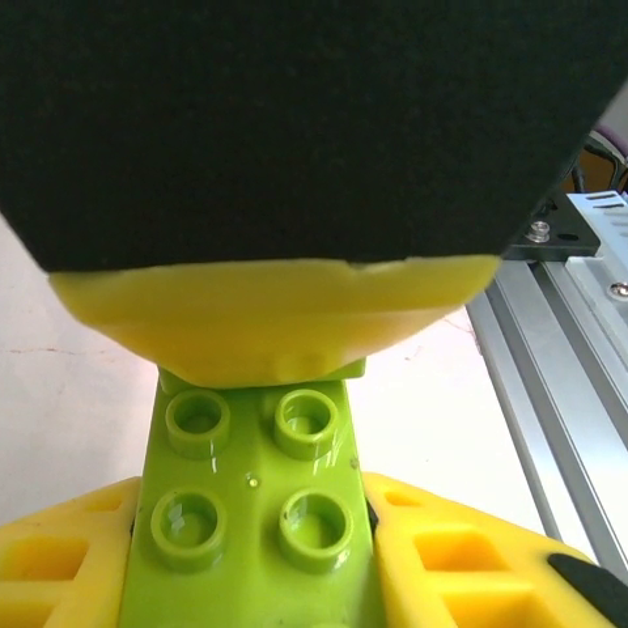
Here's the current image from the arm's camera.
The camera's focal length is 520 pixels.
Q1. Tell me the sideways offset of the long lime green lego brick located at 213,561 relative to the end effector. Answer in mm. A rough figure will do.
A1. left by 5

